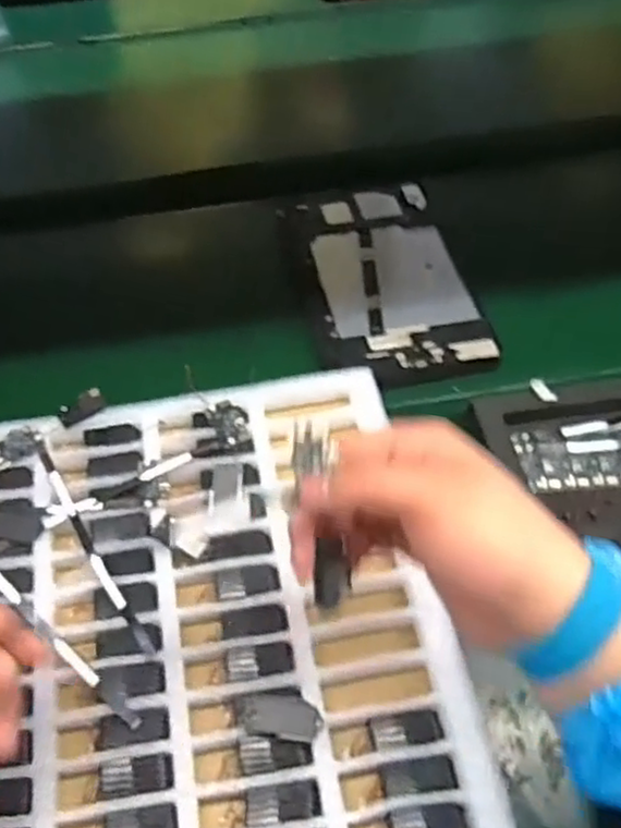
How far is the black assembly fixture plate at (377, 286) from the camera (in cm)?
72.1
